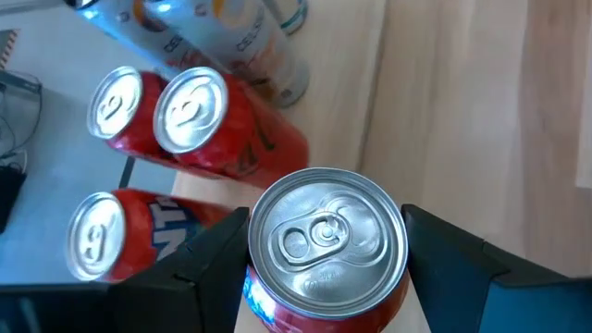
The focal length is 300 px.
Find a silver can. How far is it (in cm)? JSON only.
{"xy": [228, 27], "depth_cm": 18.8}
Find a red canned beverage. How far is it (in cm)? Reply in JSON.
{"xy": [327, 278], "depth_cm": 8.8}
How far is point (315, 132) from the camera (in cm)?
27.9
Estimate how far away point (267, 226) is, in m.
0.10
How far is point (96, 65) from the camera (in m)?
2.15
